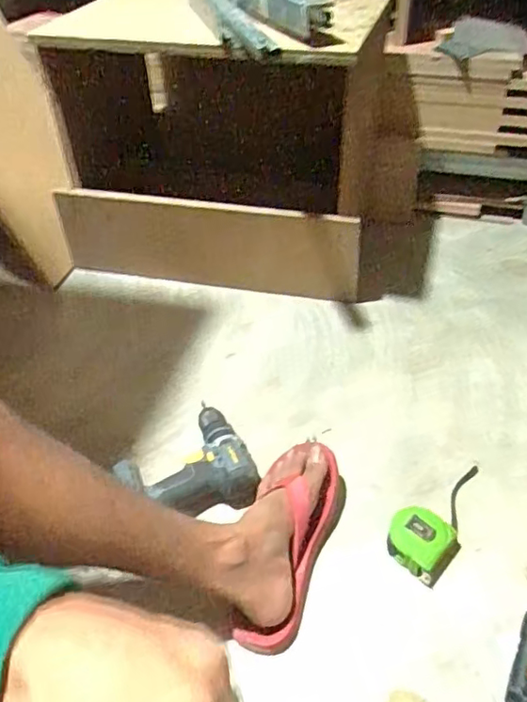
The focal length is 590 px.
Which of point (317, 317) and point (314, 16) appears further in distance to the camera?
point (317, 317)

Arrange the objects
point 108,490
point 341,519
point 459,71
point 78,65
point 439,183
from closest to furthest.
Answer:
1. point 108,490
2. point 341,519
3. point 78,65
4. point 459,71
5. point 439,183

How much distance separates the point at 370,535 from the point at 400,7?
1023 millimetres

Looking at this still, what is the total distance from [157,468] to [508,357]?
2.021 ft

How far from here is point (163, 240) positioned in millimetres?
1187

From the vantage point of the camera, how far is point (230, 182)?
1.123 metres

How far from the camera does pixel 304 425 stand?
3.031 feet

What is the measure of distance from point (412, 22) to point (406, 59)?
0.497 ft

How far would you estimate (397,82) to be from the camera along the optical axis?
1126 mm

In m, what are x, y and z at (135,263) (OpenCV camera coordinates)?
(-0.272, -0.188, 1.250)

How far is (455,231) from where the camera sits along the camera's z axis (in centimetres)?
129.5

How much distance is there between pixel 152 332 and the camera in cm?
110.5

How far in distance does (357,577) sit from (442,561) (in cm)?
11.1

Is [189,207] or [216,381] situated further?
[189,207]

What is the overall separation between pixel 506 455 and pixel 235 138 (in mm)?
683

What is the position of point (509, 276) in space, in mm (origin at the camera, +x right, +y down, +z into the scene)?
(496, -151, 1170)

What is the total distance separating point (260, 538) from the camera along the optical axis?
675mm

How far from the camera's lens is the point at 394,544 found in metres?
0.738

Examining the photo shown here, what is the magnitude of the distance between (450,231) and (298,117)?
52.1 centimetres

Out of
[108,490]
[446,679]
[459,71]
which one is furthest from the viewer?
[459,71]

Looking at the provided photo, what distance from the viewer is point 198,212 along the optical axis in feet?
3.608

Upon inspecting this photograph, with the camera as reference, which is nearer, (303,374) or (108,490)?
(108,490)

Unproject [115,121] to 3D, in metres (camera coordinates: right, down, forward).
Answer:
(-0.277, -0.429, 1.083)
